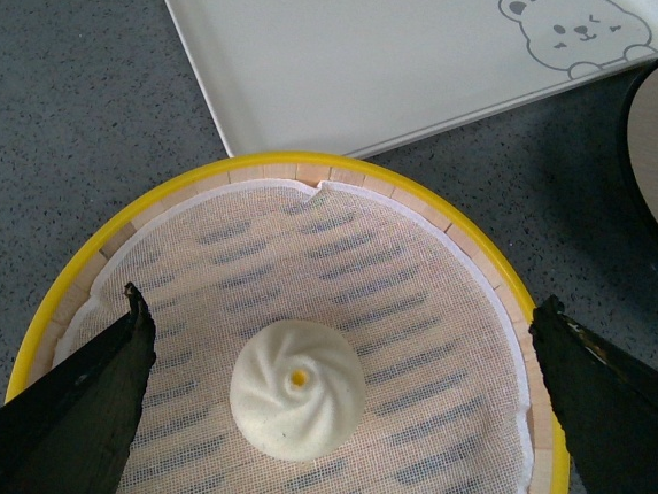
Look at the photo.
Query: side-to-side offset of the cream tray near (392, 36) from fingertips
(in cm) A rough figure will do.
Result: 6 to the right
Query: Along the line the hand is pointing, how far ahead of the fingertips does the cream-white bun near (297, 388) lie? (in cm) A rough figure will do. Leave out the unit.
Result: 4
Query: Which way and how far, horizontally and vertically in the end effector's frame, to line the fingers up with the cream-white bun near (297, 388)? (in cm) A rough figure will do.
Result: 1 to the left, 7 down
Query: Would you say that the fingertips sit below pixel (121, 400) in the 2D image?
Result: no
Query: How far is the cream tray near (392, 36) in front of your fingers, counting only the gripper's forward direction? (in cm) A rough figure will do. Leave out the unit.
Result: 30
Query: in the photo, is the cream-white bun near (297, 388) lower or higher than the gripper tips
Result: lower
